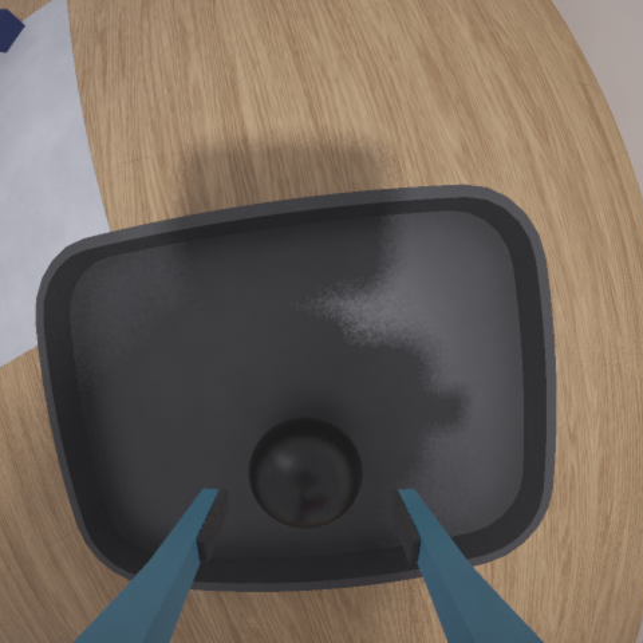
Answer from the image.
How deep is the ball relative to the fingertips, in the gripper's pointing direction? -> around 55mm
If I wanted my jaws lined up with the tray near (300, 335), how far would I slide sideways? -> left: 4mm
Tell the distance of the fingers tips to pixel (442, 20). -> around 301mm
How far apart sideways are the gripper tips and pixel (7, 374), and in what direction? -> left: 223mm
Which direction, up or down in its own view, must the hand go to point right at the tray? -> up
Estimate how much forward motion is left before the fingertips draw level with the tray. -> around 111mm
